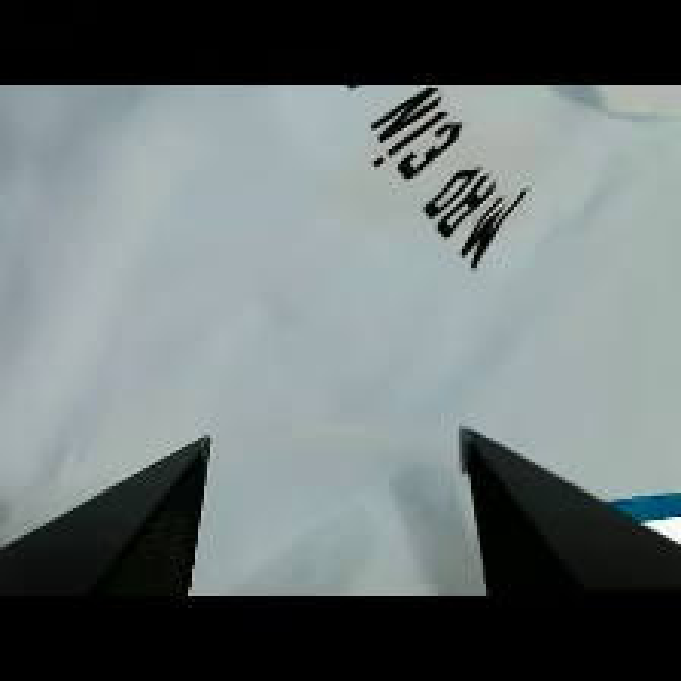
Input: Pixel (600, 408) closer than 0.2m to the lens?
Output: no
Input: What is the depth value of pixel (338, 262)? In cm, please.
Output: 26.2cm
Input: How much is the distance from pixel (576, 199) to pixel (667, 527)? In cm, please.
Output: 16.9cm
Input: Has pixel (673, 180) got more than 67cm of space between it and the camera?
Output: no
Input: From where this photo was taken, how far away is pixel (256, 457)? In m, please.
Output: 0.268m
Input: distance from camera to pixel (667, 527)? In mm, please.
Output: 350mm
